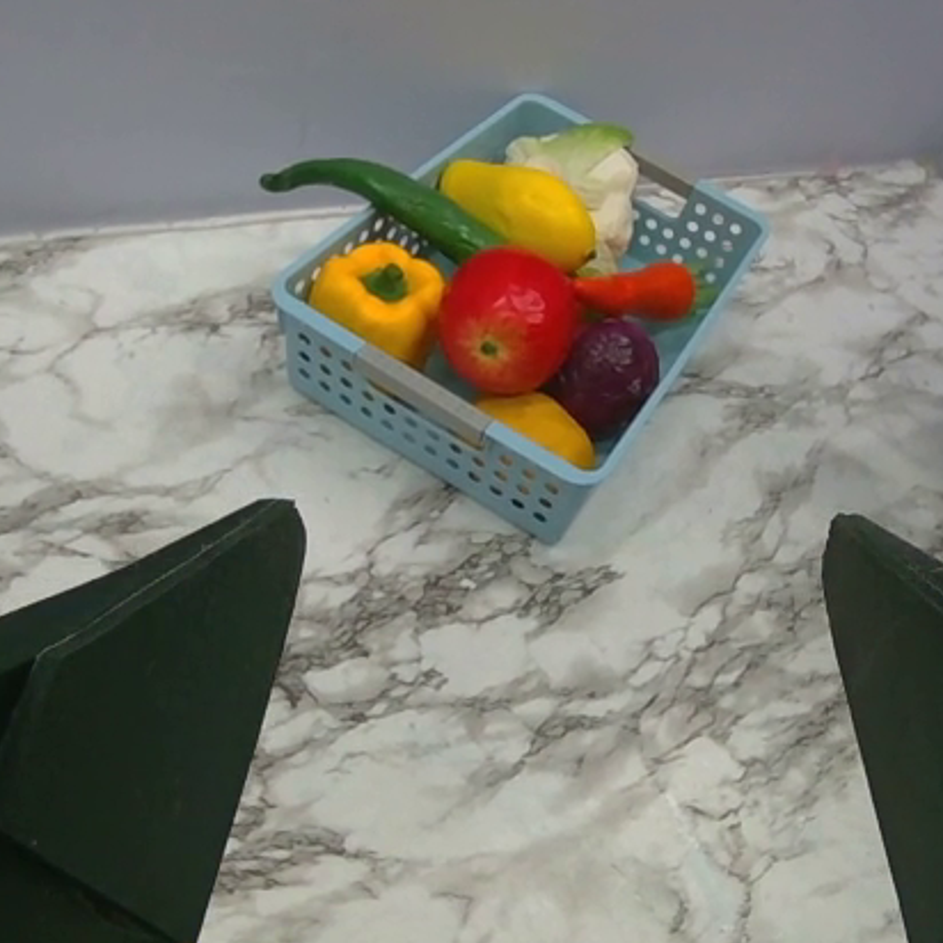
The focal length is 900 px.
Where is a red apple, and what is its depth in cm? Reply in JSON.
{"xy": [506, 312], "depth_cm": 46.7}
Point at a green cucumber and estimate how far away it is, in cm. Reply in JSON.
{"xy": [394, 195], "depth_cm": 52.6}
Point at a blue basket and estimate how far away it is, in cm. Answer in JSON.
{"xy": [406, 408], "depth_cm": 49.0}
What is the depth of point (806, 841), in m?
0.46
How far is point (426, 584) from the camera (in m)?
0.49
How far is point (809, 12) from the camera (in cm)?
71.8
